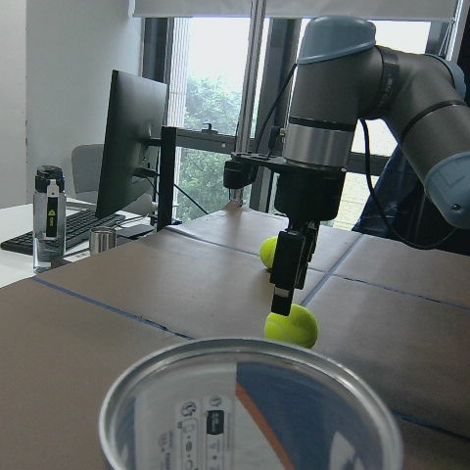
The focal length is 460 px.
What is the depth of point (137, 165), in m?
1.171
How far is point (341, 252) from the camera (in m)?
1.081
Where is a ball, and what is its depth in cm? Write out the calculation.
Location: (297, 328)
Edges: (266, 317), (318, 329)
Apparent span = sqrt((318 - 266)**2 + (329 - 317)**2) = 53 px
True span ~ 6.6 cm
Distance from the camera = focal length * true span / apparent span = 460 * 6.6 / 53 = 57.3 cm
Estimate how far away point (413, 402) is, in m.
0.520
